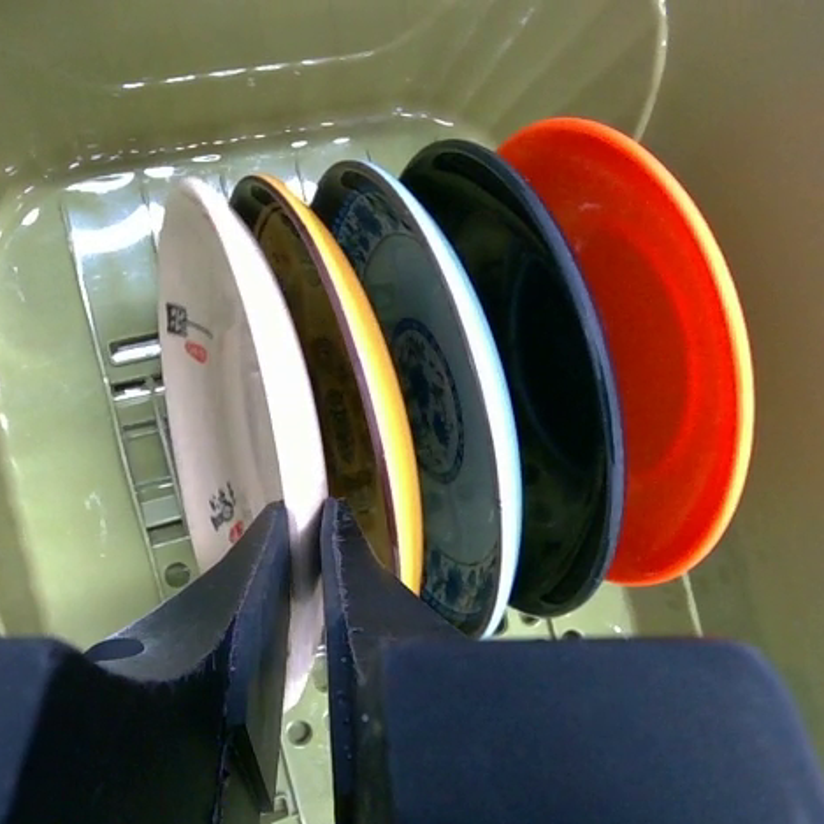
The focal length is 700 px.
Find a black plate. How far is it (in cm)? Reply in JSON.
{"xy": [506, 238], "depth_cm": 17.7}
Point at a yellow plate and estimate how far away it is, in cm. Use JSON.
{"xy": [369, 378], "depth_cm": 14.7}
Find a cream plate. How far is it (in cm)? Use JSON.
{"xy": [209, 329], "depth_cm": 20.8}
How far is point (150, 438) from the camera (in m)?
0.273
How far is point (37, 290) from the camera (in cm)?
26.5
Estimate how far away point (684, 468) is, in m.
0.191
